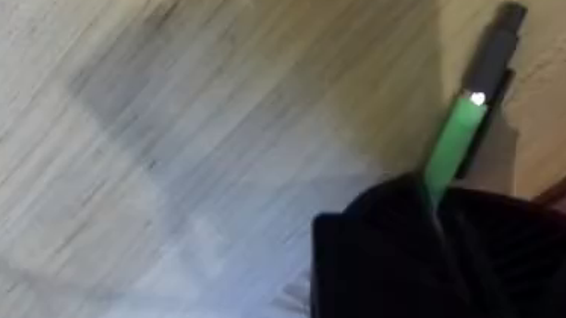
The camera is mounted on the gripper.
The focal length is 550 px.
distance from the spot at <480, 65> to the green pen at <462, 121> is roughly 2 cm
In terms of distance to the camera, between the spot at <211, 311> and the spot at <480, 65> the larger belongs to the spot at <211, 311>.
The spot at <510, 15> is at a depth of 18 cm.
The spot at <162, 317> is more remote from the camera than the spot at <67, 31> by 4 cm.
